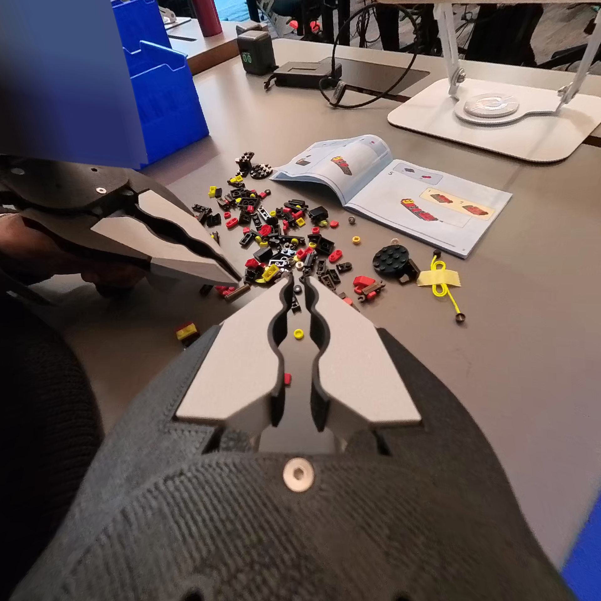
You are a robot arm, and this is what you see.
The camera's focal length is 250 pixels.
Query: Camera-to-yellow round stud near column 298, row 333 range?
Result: 210 millimeters
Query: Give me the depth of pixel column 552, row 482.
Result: 138 millimeters
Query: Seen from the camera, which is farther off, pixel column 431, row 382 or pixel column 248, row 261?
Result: pixel column 248, row 261
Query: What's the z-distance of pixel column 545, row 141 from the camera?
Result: 288 millimeters
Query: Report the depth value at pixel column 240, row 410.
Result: 65 millimeters
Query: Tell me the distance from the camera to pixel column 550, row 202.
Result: 244 millimeters
